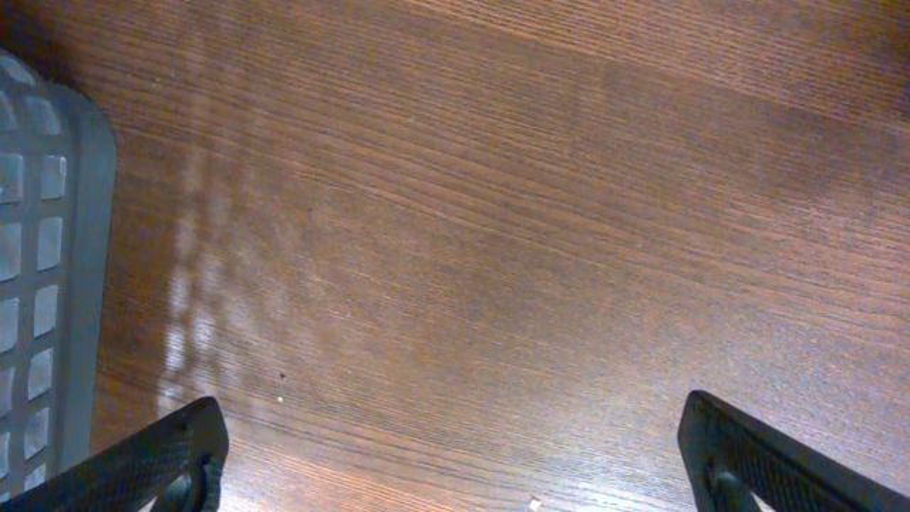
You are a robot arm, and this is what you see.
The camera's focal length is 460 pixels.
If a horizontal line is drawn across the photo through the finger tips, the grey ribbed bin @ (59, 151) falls above it.
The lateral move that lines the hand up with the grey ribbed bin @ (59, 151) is 19.6 cm to the left.
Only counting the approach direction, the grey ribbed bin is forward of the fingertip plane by 15.4 cm.
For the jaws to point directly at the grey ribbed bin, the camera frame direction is up.
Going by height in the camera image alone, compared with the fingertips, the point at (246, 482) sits lower.
